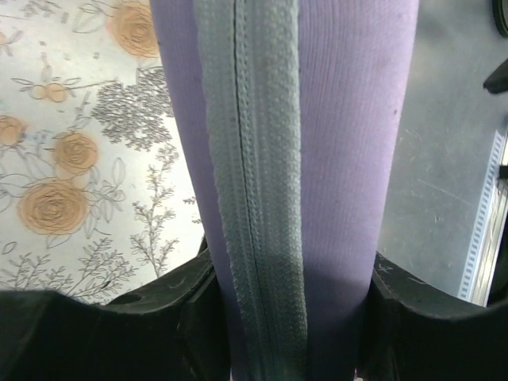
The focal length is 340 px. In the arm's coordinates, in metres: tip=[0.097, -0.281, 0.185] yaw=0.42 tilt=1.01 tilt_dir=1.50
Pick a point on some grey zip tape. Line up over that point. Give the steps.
Grey zip tape: pixel (248, 39)
Spot straight below the gripper: (171, 211)
Error right in the picture ≈ -0.063 m, ignoring height (the point only appears right of the landing spot because of the viewpoint)
Error up in the picture ≈ 0.045 m
Picture right, in the arm's axes = (cos(yaw), sin(yaw)) = (cos(0.42), sin(0.42)) = (0.913, 0.408)
Picture up, in the arm's axes = (-sin(yaw), cos(yaw)) = (-0.408, 0.913)
Move = error right * picture right + error up * picture up = -0.063 * (0.913, 0.408) + 0.045 * (-0.408, 0.913) = (-0.076, 0.015) m
Goal = tip + move = (0.097, -0.281) + (-0.076, 0.015) = (0.021, -0.266) m
Length of the move = sqrt((-0.076)^2 + 0.015^2) = 0.077 m
Already lined up (within 0.02 m)? 0.077 >= 0.02, so no
